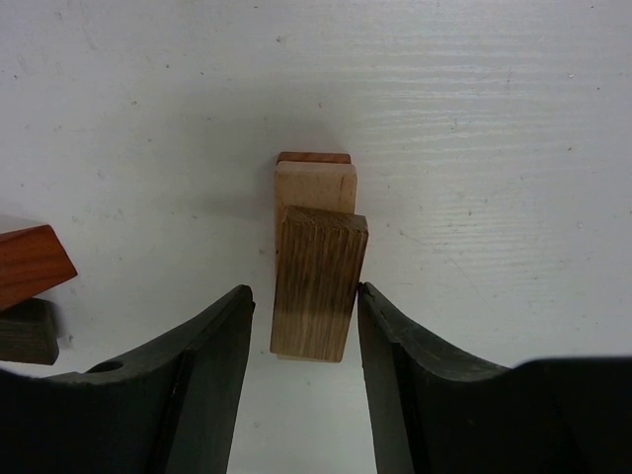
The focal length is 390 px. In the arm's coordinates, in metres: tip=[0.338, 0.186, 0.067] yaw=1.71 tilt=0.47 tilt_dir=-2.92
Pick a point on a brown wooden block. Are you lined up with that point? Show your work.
Brown wooden block: at (36, 264)
Where the gripper would land: (304, 290)
Error right in the picture ≈ -0.131 m
Error up in the picture ≈ -0.005 m (measured in the arm's xy plane; from this camera angle, the point appears above the landing spot)
Picture right, in the arm's axes = (cos(yaw), sin(yaw)) = (cos(1.71), sin(1.71)) = (-0.139, 0.990)
Picture up, in the arm's axes = (-sin(yaw), cos(yaw)) = (-0.990, -0.139)
Move = error right × picture right + error up × picture up = -0.131 × (-0.139, 0.990) + (-0.005) × (-0.990, -0.139) = (0.023, -0.129) m
Goal = tip + move = (0.338, 0.186) + (0.023, -0.129) = (0.361, 0.057) m
Distance to move = √(0.023² + (-0.129)²) = 0.131 m
Lined up (within 0.02 m)? 0.131 ≥ 0.02, so no
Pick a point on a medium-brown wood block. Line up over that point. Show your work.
Medium-brown wood block: at (323, 187)
Where the gripper would land: (304, 290)
Error right in the picture ≈ 0.007 m
Error up in the picture ≈ 0.038 m
Picture right, in the arm's axes = (cos(yaw), sin(yaw)) = (cos(1.71), sin(1.71)) = (-0.139, 0.990)
Picture up, in the arm's axes = (-sin(yaw), cos(yaw)) = (-0.990, -0.139)
Move = error right × picture right + error up × picture up = 0.007 × (-0.139, 0.990) + 0.038 × (-0.990, -0.139) = (-0.039, 0.002) m
Goal = tip + move = (0.338, 0.186) + (-0.039, 0.002) = (0.299, 0.188) m
Distance to move = √((-0.039)² + 0.002²) = 0.039 m
Lined up before moving (within 0.02 m)? 0.039 ≥ 0.02, so no
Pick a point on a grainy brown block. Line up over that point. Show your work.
Grainy brown block: at (323, 242)
Where the gripper would land: (304, 290)
Error right in the picture ≈ 0.007 m
Error up in the picture ≈ 0.022 m
Picture right, in the arm's axes = (cos(yaw), sin(yaw)) = (cos(1.71), sin(1.71)) = (-0.139, 0.990)
Picture up, in the arm's axes = (-sin(yaw), cos(yaw)) = (-0.990, -0.139)
Move = error right × picture right + error up × picture up = 0.007 × (-0.139, 0.990) + 0.022 × (-0.990, -0.139) = (-0.023, 0.004) m
Goal = tip + move = (0.338, 0.186) + (-0.023, 0.004) = (0.315, 0.190) m
Distance to move = √((-0.023)² + 0.004²) = 0.023 m
Lined up before moving (within 0.02 m)? 0.023 ≥ 0.02, so no
